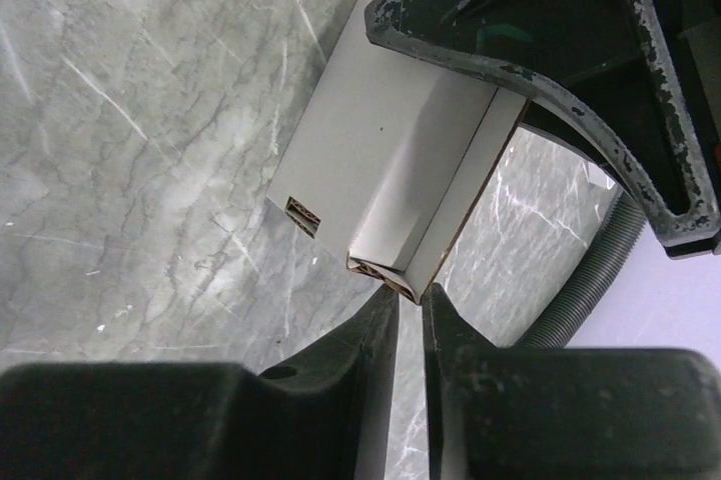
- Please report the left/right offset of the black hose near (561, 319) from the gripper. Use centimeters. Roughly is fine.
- right by 17 cm
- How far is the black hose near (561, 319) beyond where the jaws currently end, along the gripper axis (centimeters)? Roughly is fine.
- about 19 cm
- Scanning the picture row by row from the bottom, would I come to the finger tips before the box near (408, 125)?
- yes
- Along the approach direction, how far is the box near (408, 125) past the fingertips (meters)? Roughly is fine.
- about 0.03 m
